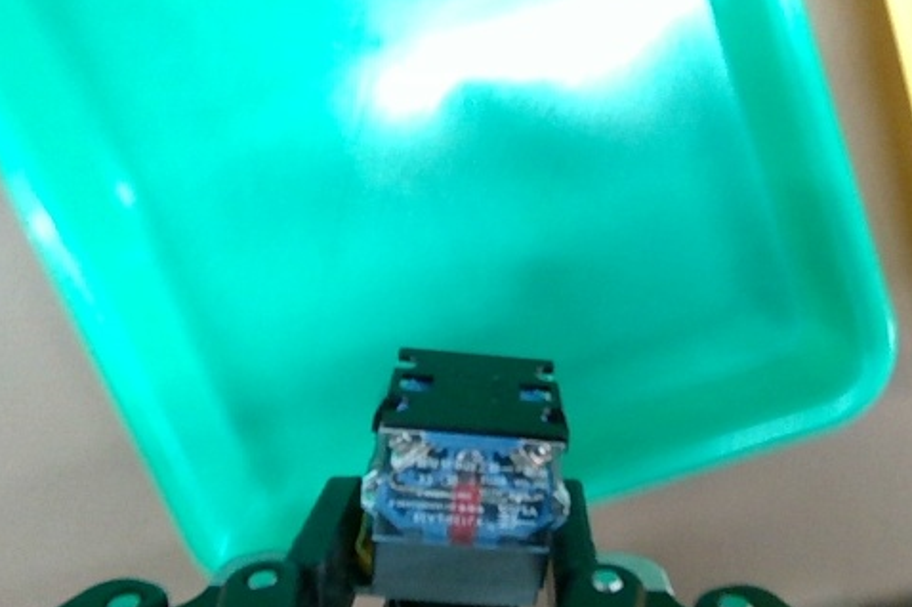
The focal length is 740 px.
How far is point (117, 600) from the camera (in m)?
0.108
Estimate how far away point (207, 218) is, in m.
0.263
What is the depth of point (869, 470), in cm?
26.8
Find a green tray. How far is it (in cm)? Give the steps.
Location: (334, 81)
Endpoints: (8, 189), (811, 44)
Apparent size = √((811 - 8)² + (189 - 44)²) = 816 px
True size ≈ 25.5 cm
Depth = focal length · true size / apparent size = 740 · 25.5 / 816 = 23.1 cm
